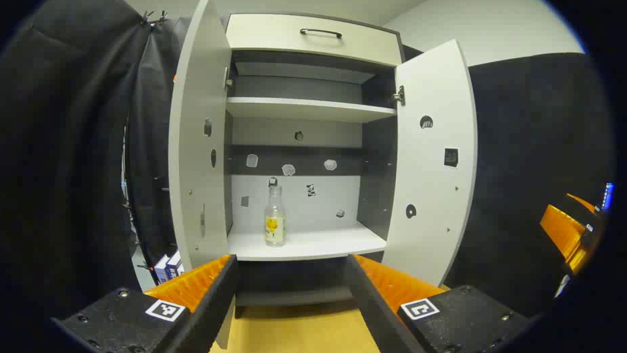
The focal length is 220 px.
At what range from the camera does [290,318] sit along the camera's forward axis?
23.54 inches

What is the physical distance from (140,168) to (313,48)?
2.522 ft

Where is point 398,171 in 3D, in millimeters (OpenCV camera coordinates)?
(230, -13, 547)

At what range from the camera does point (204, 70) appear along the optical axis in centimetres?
26.3

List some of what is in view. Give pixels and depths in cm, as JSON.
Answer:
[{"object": "bottle", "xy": [274, 215], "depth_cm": 56.7}]

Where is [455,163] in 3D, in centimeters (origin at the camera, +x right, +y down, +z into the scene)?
(27.4, -2.2, 35.2)

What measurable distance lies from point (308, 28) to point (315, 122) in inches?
15.25

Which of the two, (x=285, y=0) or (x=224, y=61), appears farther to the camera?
(x=285, y=0)

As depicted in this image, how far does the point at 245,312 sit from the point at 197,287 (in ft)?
2.344

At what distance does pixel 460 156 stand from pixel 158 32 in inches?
46.66

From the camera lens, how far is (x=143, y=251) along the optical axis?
0.658 m

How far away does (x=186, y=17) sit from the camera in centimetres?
57.3

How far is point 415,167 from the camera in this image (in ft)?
1.573

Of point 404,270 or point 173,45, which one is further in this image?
point 173,45

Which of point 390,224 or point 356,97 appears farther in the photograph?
point 356,97

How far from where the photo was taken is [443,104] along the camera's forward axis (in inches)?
14.49

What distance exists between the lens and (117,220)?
1.800ft

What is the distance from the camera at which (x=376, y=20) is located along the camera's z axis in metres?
1.649
